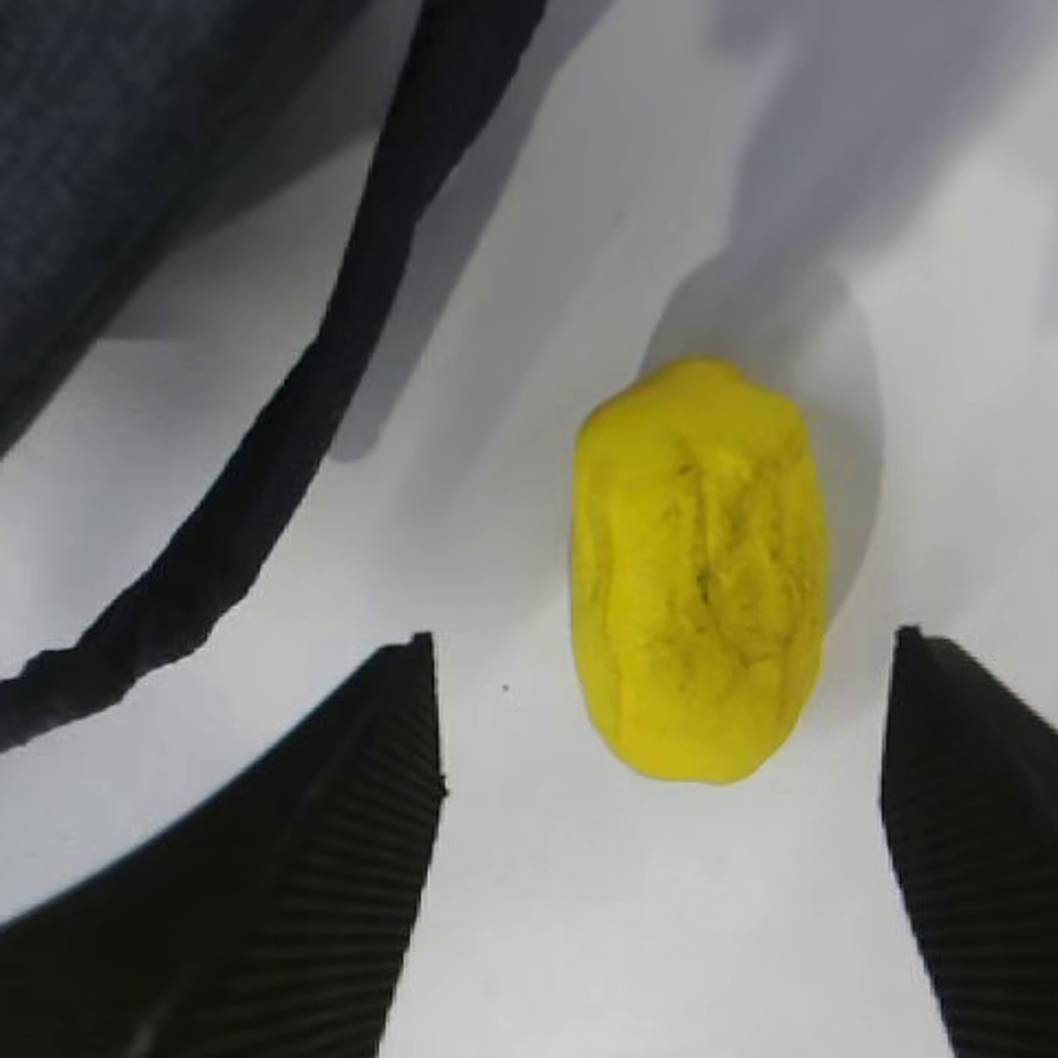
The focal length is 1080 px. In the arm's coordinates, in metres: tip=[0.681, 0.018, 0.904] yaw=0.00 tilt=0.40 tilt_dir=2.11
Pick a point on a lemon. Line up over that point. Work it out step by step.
Lemon: pixel (699, 574)
Spot straight below the gripper: (716, 623)
Gap right in the picture: about -0.003 m
Gap up in the picture: about 0.007 m
Picture right, in the arm's axes = (cos(yaw), sin(yaw)) = (cos(0.00), sin(0.00)) = (1.000, 0.000)
Picture up, in the arm's axes = (-sin(yaw), cos(yaw)) = (0.000, 1.000)
Move = gap right * picture right + gap up * picture up = -0.003 * (1.000, 0.000) + 0.007 * (0.000, 1.000) = (-0.003, 0.007) m
New position = tip + move = (0.681, 0.018) + (-0.003, 0.007) = (0.678, 0.025) m
Length of the move = sqrt((-0.003)^2 + 0.007^2) = 0.008 m
Lined up before moving (within 0.02 m)? 0.008 < 0.02, so yes
